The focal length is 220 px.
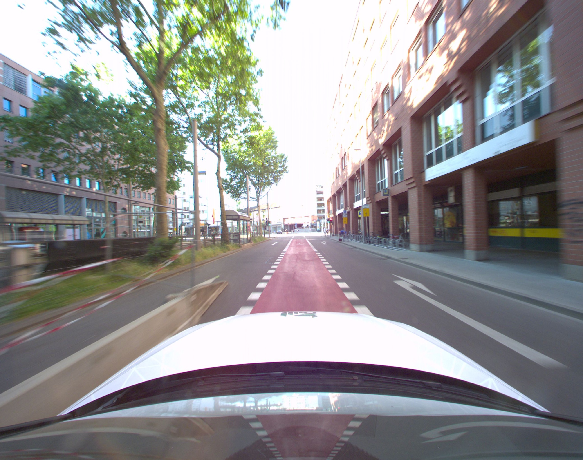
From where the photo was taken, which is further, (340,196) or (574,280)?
(340,196)

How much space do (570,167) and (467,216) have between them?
3.71 meters

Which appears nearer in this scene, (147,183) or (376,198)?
(376,198)

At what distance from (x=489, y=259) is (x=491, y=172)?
3.88 meters

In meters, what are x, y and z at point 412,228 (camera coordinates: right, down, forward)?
(6.82, -0.03, 12.77)

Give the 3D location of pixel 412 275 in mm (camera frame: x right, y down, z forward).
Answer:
(3732, 1469, 6969)

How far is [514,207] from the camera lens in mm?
12393

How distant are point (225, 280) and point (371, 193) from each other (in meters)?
16.7

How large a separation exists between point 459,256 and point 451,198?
460cm

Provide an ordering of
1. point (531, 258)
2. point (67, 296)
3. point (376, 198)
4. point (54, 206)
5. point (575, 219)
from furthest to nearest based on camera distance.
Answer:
point (54, 206) > point (376, 198) > point (531, 258) > point (575, 219) > point (67, 296)

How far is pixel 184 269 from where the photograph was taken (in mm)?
8213

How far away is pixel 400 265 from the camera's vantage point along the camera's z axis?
8839 millimetres

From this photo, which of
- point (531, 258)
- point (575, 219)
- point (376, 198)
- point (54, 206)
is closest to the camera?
point (575, 219)

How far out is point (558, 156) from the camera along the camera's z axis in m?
5.53

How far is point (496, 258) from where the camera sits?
8642mm

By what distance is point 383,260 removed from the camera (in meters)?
10.4

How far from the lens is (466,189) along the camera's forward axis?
891 centimetres

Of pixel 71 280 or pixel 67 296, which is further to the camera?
pixel 71 280

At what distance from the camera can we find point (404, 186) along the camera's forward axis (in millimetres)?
14000

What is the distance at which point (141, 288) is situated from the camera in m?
5.76

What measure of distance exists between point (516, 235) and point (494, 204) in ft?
7.38

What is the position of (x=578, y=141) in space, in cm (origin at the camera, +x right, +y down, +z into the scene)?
(666, -203, 514)

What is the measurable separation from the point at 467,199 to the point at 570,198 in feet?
11.7
